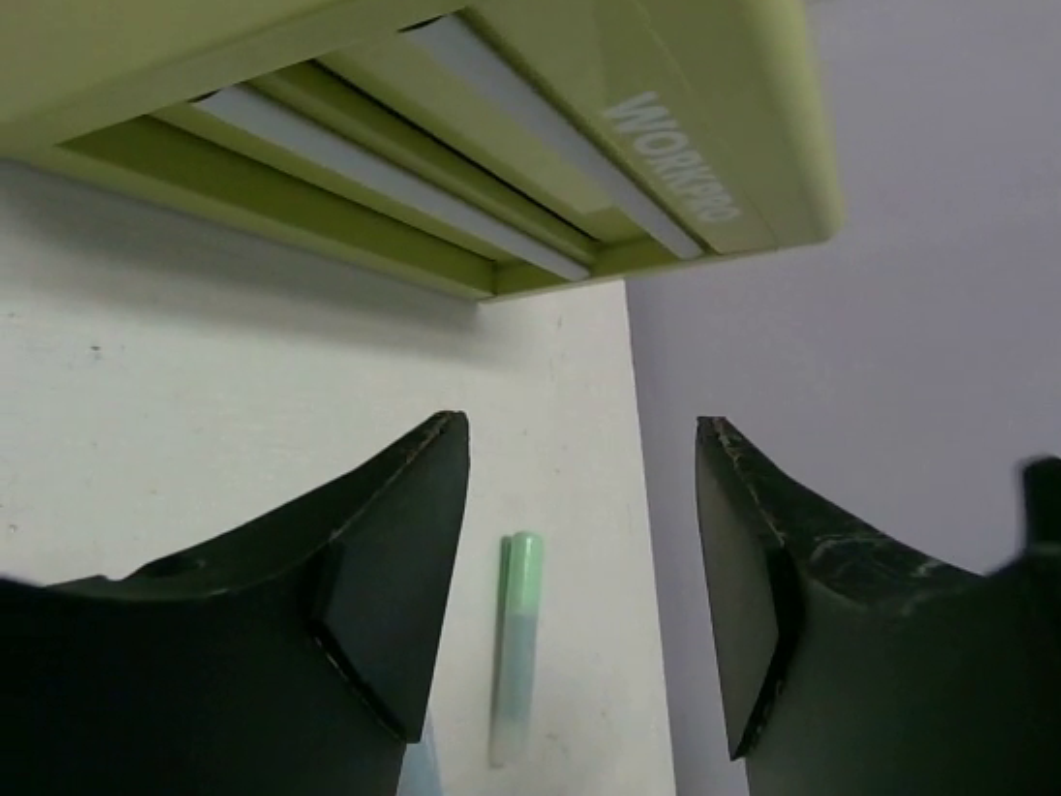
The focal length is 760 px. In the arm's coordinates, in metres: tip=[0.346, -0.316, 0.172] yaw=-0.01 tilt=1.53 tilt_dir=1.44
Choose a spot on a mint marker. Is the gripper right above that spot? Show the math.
Mint marker: at (514, 657)
Spot straight below the gripper: (17, 513)
Gap right in the picture ~ 0.266 m
Gap up in the picture ~ 0.009 m (measured in the arm's xy plane; from this camera angle, the point appears below the landing spot)
Picture right, in the arm's axes = (cos(yaw), sin(yaw)) = (cos(-0.01), sin(-0.01)) = (1.000, -0.010)
Picture up, in the arm's axes = (-sin(yaw), cos(yaw)) = (0.010, 1.000)
Move = gap right * picture right + gap up * picture up = 0.266 * (1.000, -0.010) + 0.009 * (0.010, 1.000) = (0.266, 0.006) m
Goal = tip + move = (0.346, -0.316) + (0.266, 0.006) = (0.612, -0.310) m
Distance to move = sqrt(0.266**2 + 0.006**2) = 0.266 m
Lined up (within 0.02 m)? 0.266 >= 0.02, so no
